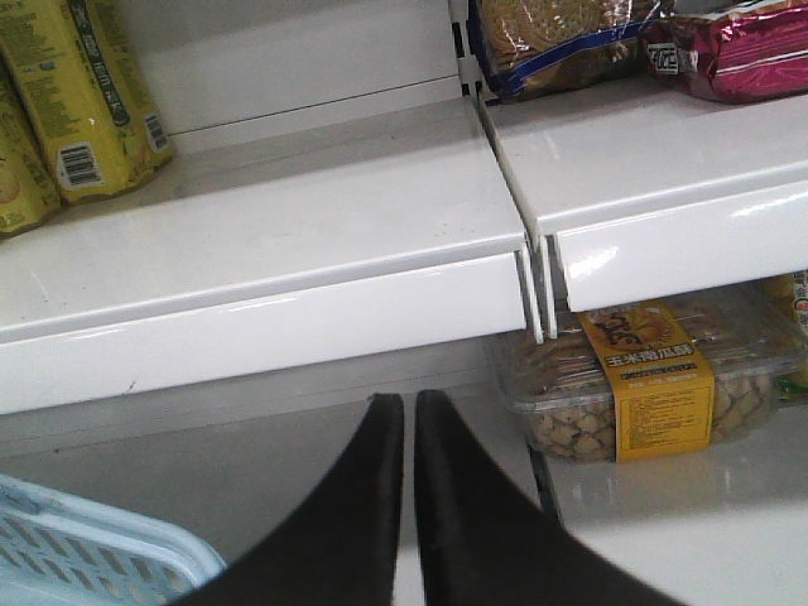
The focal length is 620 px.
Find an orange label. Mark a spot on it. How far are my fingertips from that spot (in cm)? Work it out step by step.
Where the fingertips would meet: at (406, 438), depth ≈ 12.0 cm
Orange label: at (645, 378), depth ≈ 47.0 cm
Ahead = object depth - fingertip depth = 47.0 - 12.0 = 35.0 cm
Right of the fingertips ≈ 18.0 cm
Down from the fingertips ≈ 4.1 cm
Straight-line distance = √(ahead² + right² + down²) = √(35.0² + 18.0² + 4.1²) = 39.6 cm
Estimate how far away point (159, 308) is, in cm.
24.7
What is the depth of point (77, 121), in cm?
43.7
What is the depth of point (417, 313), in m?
0.23
